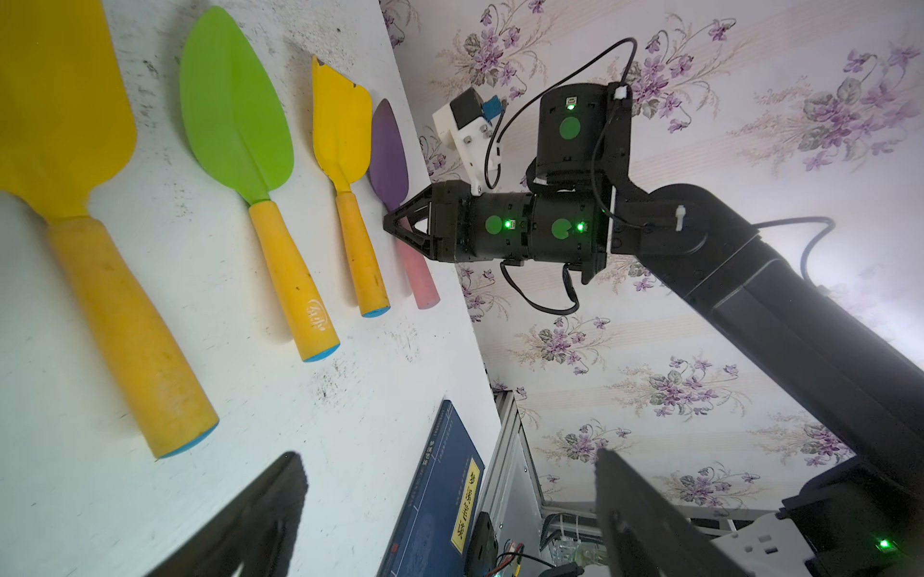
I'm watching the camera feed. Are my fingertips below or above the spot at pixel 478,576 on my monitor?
Above

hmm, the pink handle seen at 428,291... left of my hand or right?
Left

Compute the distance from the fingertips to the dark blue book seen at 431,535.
30 cm

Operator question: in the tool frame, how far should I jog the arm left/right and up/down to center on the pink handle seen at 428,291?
Left 3 cm, down 8 cm

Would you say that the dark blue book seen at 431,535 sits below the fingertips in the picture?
Yes

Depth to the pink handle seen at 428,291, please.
36 cm

